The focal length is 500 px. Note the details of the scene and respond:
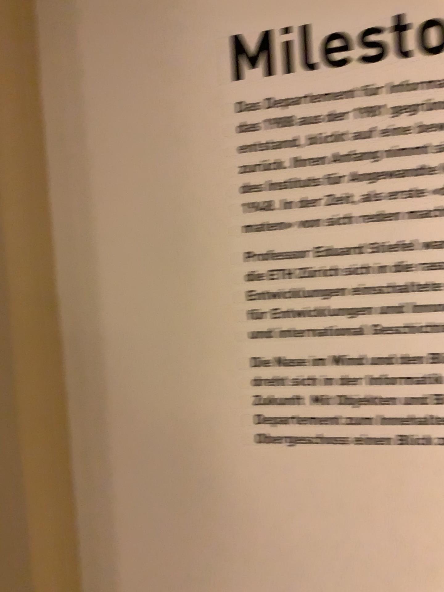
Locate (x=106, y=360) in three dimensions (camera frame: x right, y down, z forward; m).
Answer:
(-0.21, 0.13, 0.89)

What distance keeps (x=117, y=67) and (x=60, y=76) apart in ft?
0.35

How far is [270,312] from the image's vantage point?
0.83 metres

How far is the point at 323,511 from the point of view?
83 centimetres

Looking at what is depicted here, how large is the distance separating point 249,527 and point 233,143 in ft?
2.14

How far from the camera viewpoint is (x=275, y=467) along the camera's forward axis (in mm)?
839

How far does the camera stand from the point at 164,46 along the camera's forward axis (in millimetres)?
833

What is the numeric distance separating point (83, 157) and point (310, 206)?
0.40m

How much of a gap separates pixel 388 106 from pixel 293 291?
0.32 m

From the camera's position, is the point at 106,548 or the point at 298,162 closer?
the point at 298,162

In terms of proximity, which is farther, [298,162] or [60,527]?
[60,527]

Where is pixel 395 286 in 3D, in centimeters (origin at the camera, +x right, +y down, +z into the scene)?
(33, -1, 95)

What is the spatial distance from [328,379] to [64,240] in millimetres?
518

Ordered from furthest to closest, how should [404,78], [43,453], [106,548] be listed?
[106,548] > [43,453] > [404,78]

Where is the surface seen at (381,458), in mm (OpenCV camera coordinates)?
(260, 272, 802)

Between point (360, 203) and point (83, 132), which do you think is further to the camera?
point (83, 132)

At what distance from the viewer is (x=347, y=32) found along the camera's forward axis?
78cm

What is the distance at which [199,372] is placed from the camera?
2.81 feet

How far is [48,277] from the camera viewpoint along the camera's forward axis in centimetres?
87

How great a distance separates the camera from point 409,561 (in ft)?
2.63

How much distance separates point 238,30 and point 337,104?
8.0 inches

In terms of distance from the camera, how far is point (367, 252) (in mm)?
806

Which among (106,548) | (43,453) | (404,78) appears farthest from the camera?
(106,548)
